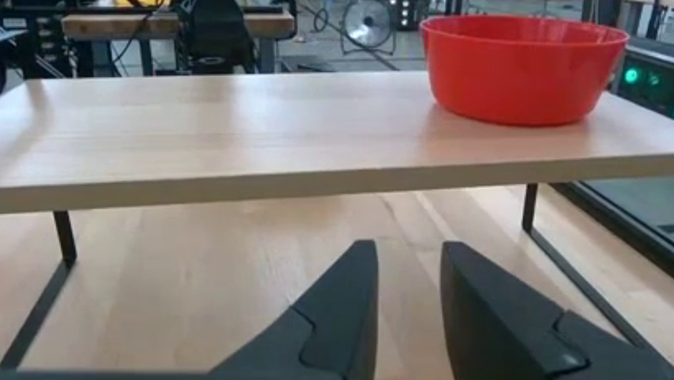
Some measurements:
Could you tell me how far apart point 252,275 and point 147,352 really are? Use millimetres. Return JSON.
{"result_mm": 102}

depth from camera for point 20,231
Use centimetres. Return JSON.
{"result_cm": 46.8}

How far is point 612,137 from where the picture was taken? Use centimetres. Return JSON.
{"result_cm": 28.8}

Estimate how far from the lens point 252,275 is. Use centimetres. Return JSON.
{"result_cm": 41.5}

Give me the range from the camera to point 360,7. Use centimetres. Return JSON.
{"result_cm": 271.3}

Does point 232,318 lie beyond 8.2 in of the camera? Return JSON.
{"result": true}

